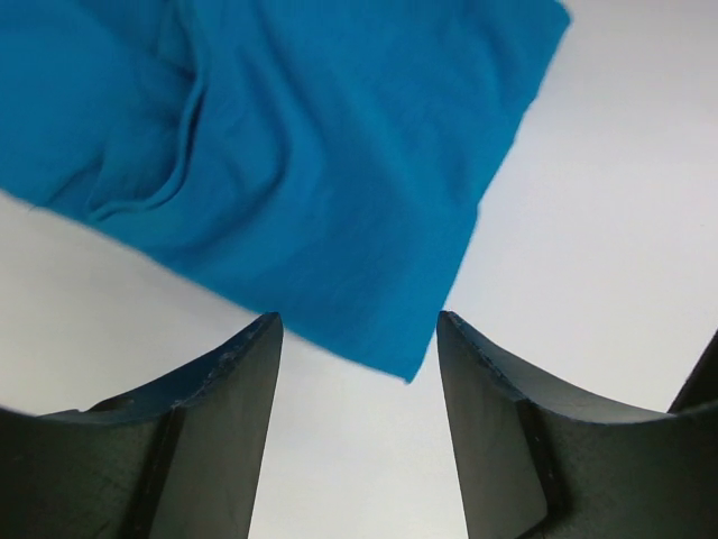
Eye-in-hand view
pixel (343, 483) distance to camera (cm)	28.8
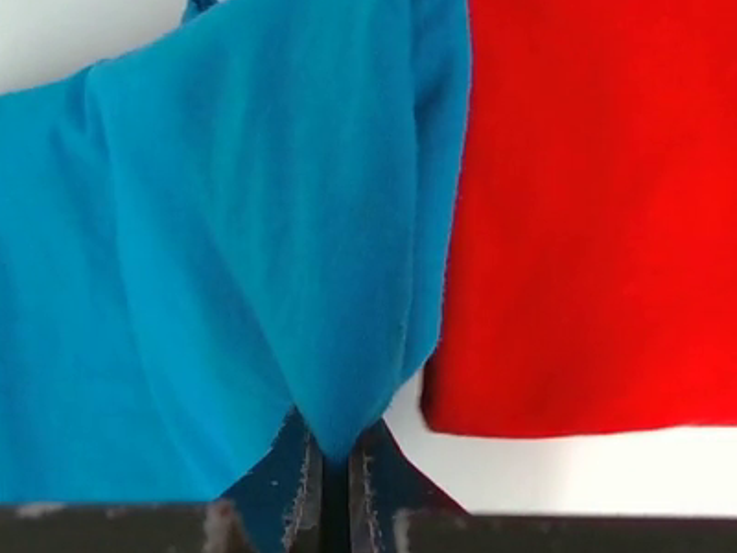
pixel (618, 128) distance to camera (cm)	23.3
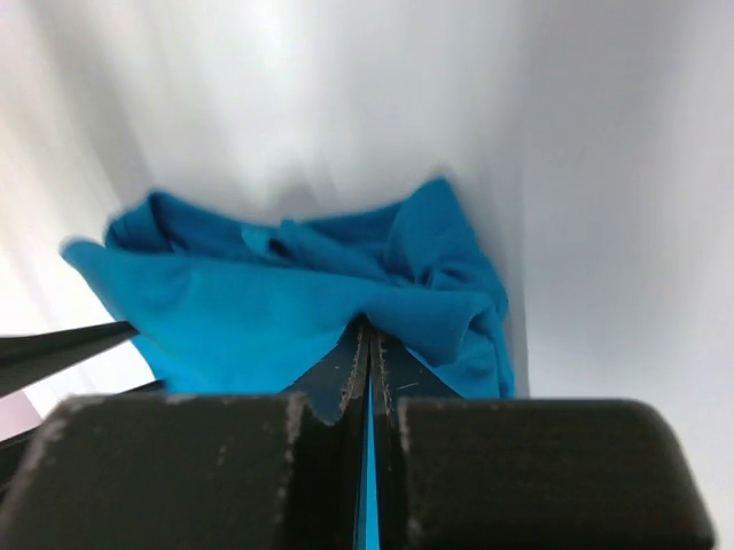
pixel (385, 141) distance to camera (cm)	16.1
